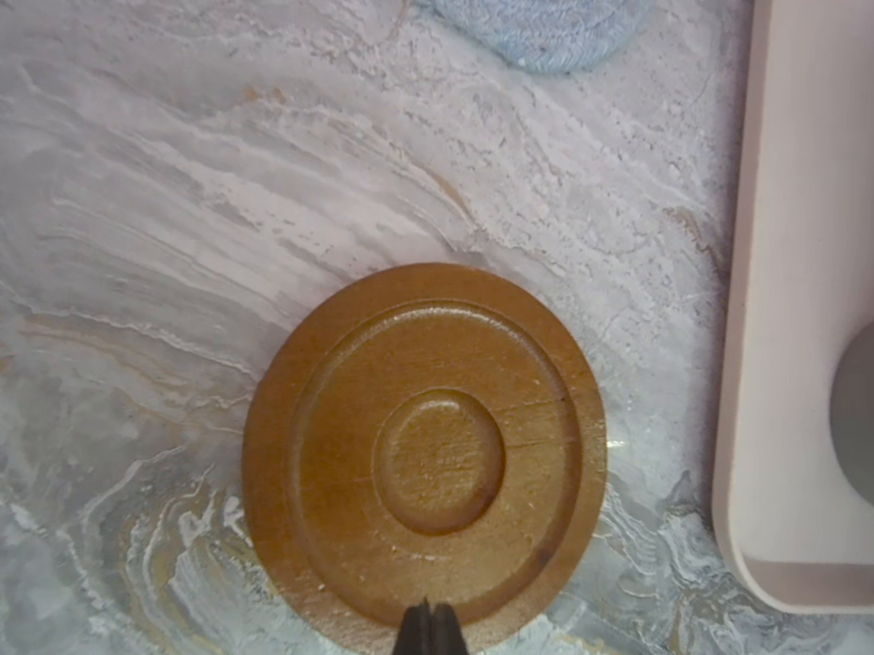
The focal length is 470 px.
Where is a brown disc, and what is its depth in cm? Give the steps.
Pixel: (425, 465)
Edges: (243, 475), (605, 442)
Span in pixels = √((605 - 243)² + (475 - 442)²) = 364 px
Real span ≈ 10.9 cm
Distance from the camera = focal length · real span / span in pixels = 470 · 10.9 / 364 = 14.1 cm
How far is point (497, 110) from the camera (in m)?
0.153
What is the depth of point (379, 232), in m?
0.144
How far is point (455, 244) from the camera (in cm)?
15.0
